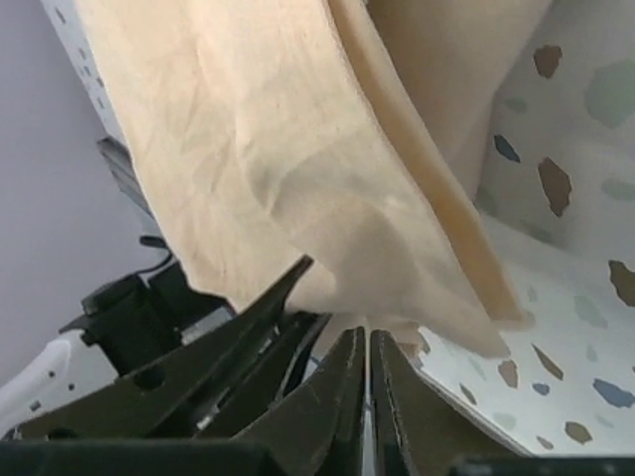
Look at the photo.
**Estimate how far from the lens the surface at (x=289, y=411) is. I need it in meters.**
0.09 m

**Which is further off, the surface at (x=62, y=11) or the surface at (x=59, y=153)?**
the surface at (x=59, y=153)

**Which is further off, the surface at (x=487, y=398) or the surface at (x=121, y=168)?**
the surface at (x=121, y=168)

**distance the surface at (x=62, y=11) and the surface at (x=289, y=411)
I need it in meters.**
0.60 m

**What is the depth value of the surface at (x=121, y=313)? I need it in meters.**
0.53 m

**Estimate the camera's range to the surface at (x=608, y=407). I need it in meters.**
0.22 m

